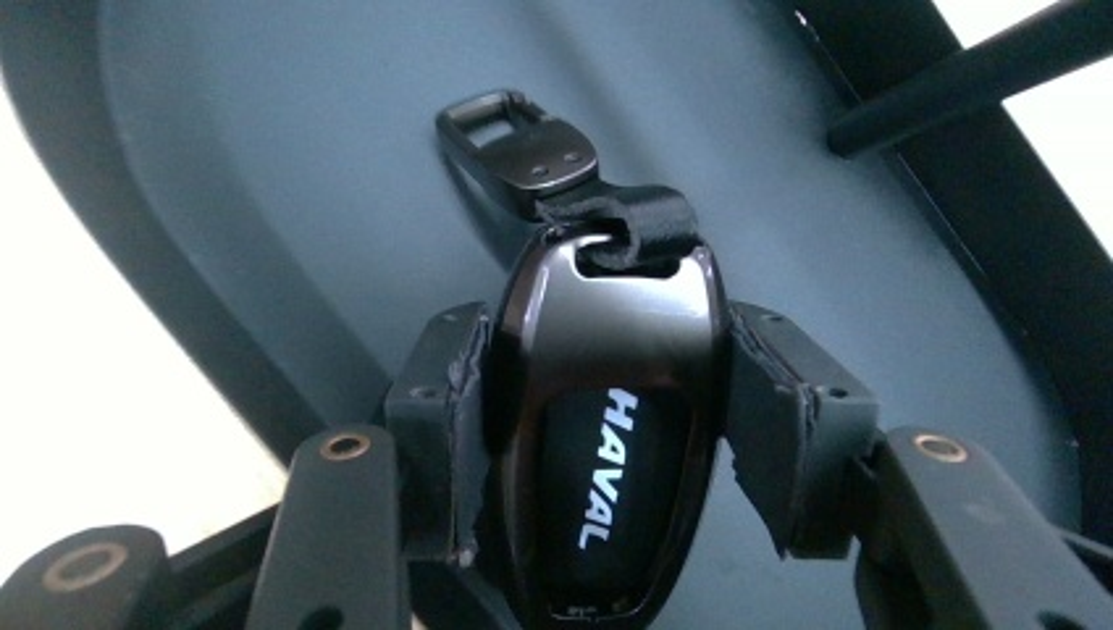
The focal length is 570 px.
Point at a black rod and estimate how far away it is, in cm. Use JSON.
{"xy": [969, 74], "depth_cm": 10.7}
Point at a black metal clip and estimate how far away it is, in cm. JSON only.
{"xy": [518, 137], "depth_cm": 10.4}
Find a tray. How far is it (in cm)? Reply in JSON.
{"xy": [263, 158], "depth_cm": 12.6}
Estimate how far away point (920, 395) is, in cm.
14.8
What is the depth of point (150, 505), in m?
0.121
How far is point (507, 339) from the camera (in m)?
0.084
